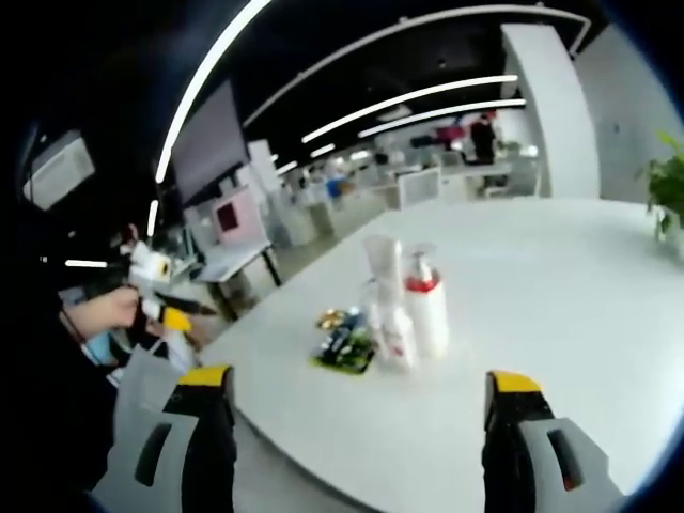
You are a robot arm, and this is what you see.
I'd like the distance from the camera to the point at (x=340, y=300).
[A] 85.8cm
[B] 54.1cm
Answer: B
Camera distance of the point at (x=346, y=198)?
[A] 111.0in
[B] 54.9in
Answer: A
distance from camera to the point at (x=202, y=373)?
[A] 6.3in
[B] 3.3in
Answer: B
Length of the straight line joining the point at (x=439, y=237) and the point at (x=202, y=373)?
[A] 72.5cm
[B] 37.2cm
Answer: A
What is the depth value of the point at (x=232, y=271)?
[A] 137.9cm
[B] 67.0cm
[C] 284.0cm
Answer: B
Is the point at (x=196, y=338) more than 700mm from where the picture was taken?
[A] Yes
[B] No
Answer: A
